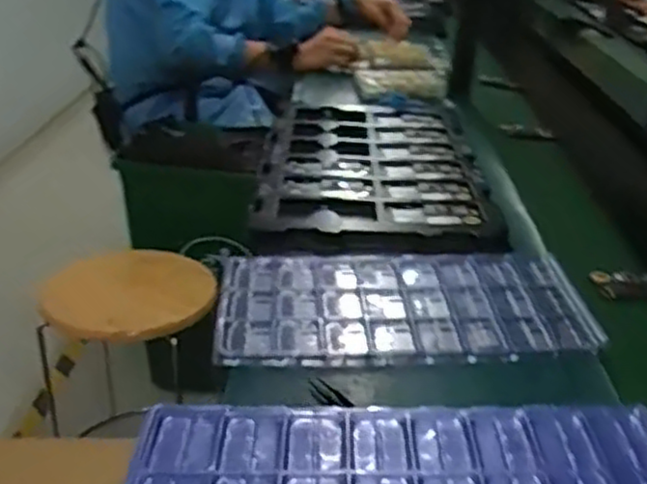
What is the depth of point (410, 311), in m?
0.799
